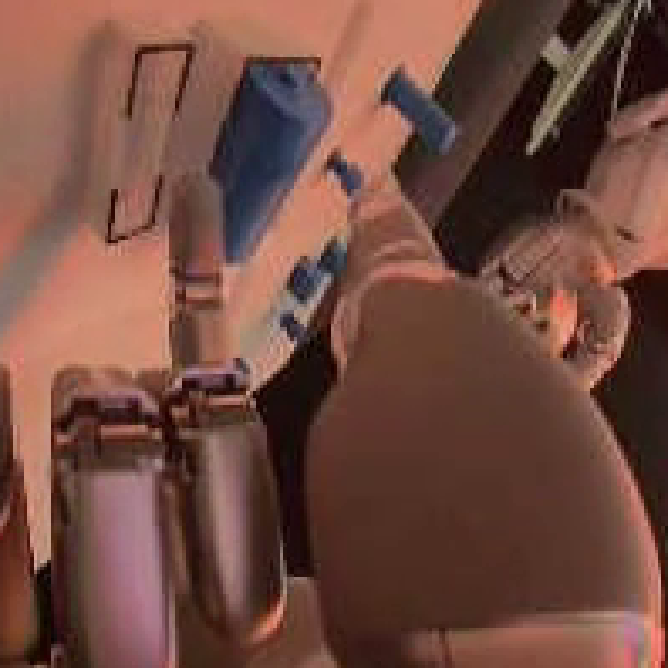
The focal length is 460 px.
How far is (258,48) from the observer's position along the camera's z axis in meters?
0.126

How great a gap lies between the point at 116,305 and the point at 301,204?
11.7cm

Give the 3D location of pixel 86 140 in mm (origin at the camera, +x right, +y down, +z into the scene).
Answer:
(-71, -45, 114)

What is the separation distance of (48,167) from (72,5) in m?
0.039

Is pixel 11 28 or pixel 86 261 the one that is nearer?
pixel 11 28

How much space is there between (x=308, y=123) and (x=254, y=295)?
160mm

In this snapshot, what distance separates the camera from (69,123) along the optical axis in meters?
0.106

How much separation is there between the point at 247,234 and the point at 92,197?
5.6 cm

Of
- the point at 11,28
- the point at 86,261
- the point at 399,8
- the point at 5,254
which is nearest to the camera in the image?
the point at 11,28

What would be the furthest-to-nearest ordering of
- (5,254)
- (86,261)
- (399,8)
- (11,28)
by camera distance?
(399,8) > (86,261) > (5,254) > (11,28)

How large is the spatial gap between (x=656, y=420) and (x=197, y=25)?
247.2 cm

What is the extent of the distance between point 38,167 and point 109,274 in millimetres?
57

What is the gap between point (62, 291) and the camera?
5.59 inches

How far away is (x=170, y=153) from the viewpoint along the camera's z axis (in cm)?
12.9

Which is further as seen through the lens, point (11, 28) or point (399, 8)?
point (399, 8)

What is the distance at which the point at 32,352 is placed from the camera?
145 mm

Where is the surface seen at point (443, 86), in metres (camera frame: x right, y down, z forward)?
(0.092, -0.160, 0.346)

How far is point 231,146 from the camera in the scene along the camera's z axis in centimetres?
13.8

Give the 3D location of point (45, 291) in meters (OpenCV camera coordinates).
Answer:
(-0.097, -0.011, 0.135)

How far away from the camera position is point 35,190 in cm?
10.9

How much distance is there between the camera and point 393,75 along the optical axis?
23.5 centimetres

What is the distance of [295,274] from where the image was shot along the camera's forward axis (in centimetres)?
30.6
